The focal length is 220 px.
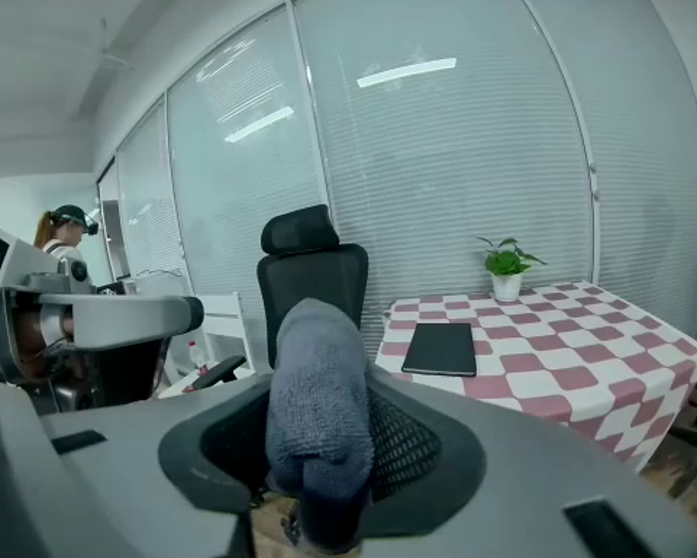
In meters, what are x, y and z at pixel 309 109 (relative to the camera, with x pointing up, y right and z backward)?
(0.735, -0.151, -0.781)

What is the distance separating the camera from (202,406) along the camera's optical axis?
60 mm

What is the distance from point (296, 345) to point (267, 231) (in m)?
0.852

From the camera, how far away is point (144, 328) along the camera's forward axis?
0.094 meters

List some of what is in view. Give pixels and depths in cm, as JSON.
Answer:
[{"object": "small potted plant", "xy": [507, 270], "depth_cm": 63.3}]

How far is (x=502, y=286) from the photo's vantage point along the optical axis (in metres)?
0.658

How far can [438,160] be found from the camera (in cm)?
74.3

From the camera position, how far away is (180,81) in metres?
0.905

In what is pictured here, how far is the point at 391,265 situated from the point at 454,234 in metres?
0.275

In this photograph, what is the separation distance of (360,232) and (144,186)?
1.804 m

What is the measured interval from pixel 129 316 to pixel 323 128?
999mm

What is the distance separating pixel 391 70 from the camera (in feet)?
2.218

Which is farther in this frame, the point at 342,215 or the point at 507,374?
the point at 342,215

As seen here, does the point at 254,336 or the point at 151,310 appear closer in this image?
the point at 151,310

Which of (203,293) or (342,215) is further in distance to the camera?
(203,293)

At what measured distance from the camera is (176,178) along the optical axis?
110.5 cm

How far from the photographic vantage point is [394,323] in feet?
2.240

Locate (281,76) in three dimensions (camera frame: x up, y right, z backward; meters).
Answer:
(0.983, -0.294, -0.777)
